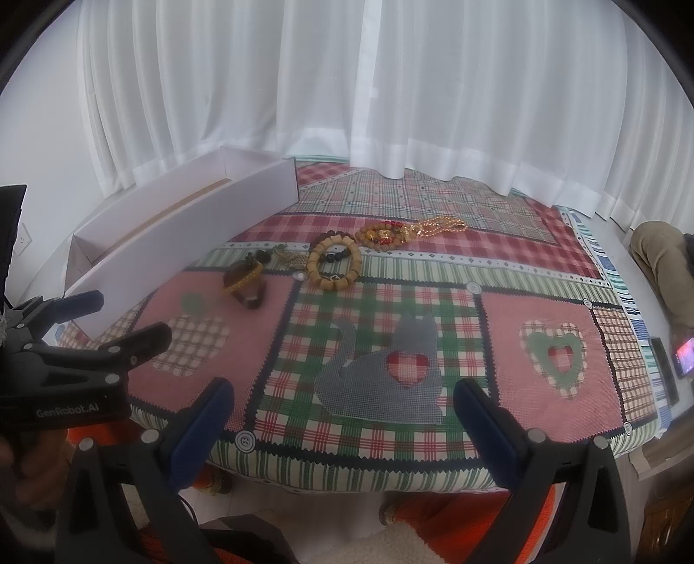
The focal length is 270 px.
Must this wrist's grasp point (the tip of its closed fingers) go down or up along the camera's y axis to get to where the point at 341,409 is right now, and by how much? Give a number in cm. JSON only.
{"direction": "down", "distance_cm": 6.8}

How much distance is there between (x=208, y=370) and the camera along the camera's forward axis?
0.864 ft

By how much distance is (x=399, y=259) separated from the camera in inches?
15.21

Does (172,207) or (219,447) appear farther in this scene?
(172,207)

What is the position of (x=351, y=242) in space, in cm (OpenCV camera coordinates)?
(1.3, -8.1, 38.1)

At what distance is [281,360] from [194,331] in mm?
129

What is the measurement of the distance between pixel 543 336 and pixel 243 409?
0.376m

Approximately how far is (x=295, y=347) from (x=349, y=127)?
57.9cm

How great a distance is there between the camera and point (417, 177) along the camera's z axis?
595 mm

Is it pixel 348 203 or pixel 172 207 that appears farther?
pixel 172 207

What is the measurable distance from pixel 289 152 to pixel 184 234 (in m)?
0.471

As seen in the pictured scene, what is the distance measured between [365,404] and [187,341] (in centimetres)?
22.9

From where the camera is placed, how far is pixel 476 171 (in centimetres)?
57.9

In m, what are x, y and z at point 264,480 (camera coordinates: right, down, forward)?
(-0.076, 0.176, 0.207)

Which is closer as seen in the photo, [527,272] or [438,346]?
[438,346]

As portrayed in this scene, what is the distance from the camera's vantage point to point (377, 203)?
50.2 cm

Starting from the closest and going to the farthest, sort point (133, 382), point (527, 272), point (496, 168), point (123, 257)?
point (133, 382) → point (123, 257) → point (527, 272) → point (496, 168)

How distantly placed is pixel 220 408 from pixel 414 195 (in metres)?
0.549

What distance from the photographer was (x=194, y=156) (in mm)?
697

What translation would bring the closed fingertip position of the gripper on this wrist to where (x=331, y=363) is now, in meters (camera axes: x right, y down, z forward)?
(-0.013, 0.032, 0.145)

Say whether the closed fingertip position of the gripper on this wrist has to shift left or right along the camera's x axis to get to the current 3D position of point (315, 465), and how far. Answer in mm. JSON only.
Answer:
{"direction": "left", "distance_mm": 24}

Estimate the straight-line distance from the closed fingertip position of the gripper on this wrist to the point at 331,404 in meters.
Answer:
0.129

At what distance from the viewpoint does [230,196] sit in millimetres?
387

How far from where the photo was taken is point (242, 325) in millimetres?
309

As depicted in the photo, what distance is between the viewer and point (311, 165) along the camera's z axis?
25.65 inches

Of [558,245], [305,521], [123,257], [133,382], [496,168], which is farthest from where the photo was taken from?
[305,521]

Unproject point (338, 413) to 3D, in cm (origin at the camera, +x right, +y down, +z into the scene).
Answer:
(-0.4, 10.8, 23.4)
